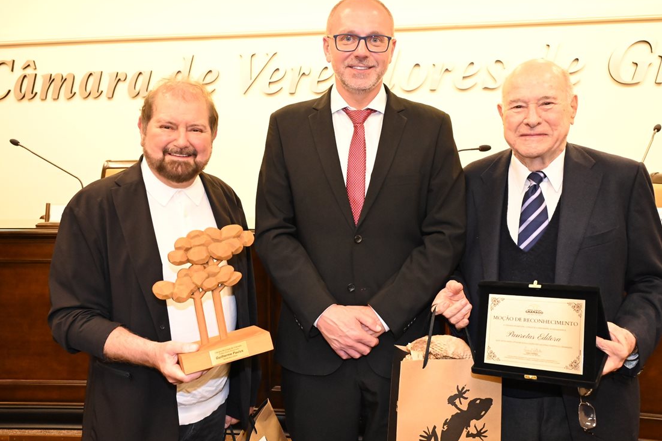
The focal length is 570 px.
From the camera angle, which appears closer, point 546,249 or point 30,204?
point 546,249

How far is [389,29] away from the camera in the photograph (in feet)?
6.20

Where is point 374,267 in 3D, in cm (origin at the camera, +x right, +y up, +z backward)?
(14, -15, -180)

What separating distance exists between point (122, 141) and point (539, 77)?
4851 mm

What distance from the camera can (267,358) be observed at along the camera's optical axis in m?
3.13

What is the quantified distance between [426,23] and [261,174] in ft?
12.9

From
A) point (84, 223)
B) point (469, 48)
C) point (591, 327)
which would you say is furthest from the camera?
point (469, 48)

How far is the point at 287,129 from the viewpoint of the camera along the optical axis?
1918 millimetres

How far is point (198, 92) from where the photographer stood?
173cm

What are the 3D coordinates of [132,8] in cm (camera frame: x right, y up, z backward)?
(-196, 209, -561)

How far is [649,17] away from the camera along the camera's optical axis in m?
5.03

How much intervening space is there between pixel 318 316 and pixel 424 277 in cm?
34

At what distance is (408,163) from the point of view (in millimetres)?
1831

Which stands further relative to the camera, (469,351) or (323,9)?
(323,9)

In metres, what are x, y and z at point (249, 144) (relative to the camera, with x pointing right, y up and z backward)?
(-0.80, 0.76, -5.64)

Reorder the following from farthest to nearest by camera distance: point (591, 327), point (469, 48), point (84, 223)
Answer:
point (469, 48) → point (84, 223) → point (591, 327)

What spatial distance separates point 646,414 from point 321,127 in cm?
225

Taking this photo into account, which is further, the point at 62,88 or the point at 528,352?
the point at 62,88

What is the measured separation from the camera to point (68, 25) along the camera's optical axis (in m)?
5.68

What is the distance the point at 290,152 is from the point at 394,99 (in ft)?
1.31

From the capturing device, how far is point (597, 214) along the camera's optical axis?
1675 mm

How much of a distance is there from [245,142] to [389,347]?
13.6 ft

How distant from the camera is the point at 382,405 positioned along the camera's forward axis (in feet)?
5.86
